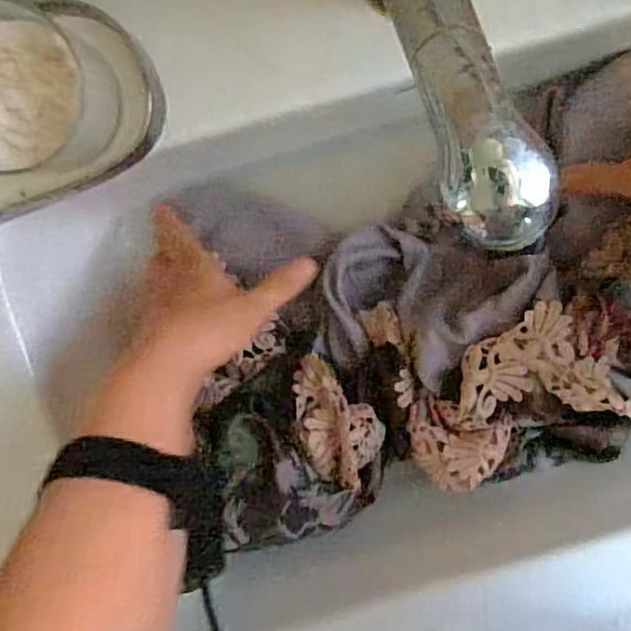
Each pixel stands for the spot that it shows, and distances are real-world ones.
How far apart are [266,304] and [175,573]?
16.6cm

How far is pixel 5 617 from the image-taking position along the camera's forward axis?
0.872ft

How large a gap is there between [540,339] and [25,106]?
12.61 inches

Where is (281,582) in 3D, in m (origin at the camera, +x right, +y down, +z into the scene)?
(-0.018, 0.198, 0.487)

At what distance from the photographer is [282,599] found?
48.2 centimetres

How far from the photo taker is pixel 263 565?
49.3 cm

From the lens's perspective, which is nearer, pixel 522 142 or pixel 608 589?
pixel 522 142

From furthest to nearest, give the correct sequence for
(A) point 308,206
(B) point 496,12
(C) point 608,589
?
(A) point 308,206
(C) point 608,589
(B) point 496,12

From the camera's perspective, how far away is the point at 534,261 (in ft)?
1.233

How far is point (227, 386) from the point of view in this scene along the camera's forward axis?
1.551 ft

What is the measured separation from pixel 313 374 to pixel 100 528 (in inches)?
6.88

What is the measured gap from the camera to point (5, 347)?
1.389ft

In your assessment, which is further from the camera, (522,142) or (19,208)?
(19,208)

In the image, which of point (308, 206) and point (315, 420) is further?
point (308, 206)

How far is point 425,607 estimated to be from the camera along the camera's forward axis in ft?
1.414

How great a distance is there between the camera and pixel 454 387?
0.401 metres

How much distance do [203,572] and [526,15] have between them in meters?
0.367

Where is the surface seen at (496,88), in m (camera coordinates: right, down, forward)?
(0.074, -0.092, 0.231)

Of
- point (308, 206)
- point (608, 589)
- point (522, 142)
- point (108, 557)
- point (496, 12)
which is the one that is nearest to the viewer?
point (522, 142)

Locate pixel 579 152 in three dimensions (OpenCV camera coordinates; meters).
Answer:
(0.186, -0.115, 0.393)

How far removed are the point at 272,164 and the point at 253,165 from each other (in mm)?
14

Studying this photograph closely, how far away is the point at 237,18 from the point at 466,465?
0.317 meters

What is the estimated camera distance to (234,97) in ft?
1.273
